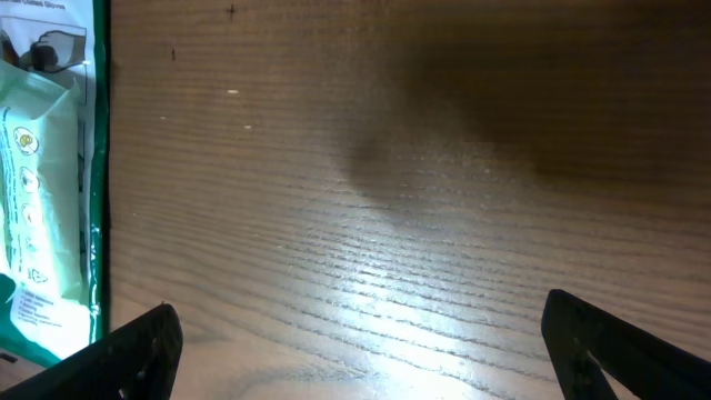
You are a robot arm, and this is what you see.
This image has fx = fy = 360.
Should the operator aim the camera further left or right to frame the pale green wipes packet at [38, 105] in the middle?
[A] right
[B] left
B
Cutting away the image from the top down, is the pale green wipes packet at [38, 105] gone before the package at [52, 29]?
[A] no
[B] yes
A
